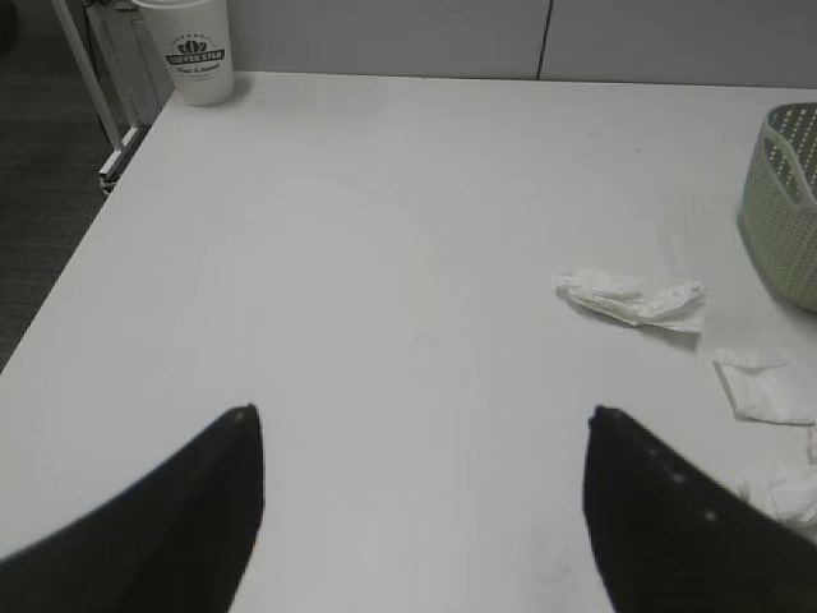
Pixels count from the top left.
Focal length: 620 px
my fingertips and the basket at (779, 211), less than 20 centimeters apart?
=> No
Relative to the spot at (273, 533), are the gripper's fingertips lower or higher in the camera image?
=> Higher
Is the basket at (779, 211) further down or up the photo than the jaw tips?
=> Up
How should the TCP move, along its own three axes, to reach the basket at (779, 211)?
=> 25.6 centimeters right, 3.4 centimeters down, 33.9 centimeters forward
